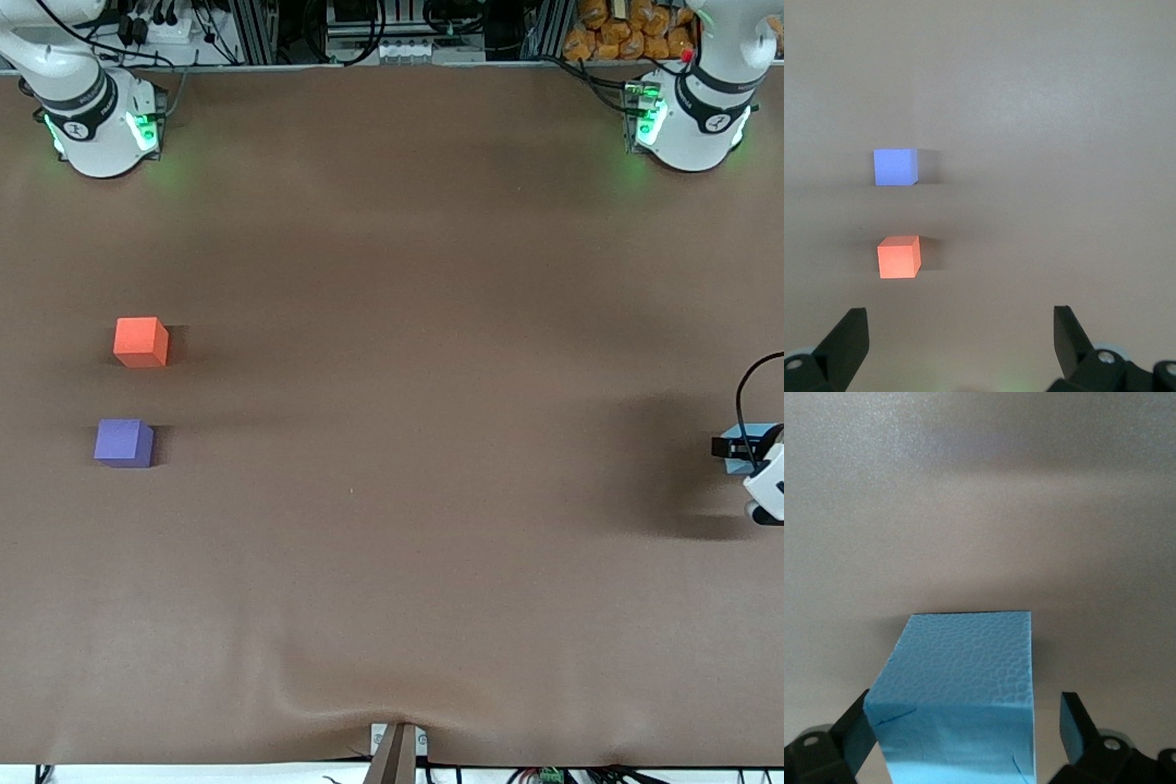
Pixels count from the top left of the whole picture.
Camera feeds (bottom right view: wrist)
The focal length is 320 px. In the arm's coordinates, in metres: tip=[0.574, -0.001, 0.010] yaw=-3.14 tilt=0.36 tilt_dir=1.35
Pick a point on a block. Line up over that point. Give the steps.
Block: pixel (965, 662)
Spot straight below the gripper: (974, 698)
Gap right in the image ~ 0.004 m
Gap up in the image ~ 0.053 m
Image right, in the arm's axes = (cos(yaw), sin(yaw)) = (cos(-3.14), sin(-3.14)) = (-1.000, -0.002)
Image up, in the arm's axes = (-sin(yaw), cos(yaw)) = (0.002, -1.000)
Move = gap right * image right + gap up * image up = 0.004 * (-1.000, -0.002) + 0.053 * (0.002, -1.000) = (-0.004, -0.053) m
New position = tip + move = (0.574, -0.001) + (-0.004, -0.053) = (0.570, -0.054) m
Distance to move = sqrt((-0.004)**2 + (-0.053)**2) = 0.053 m
Lined up before moving (within 0.02 m)? 0.053 >= 0.02, so no
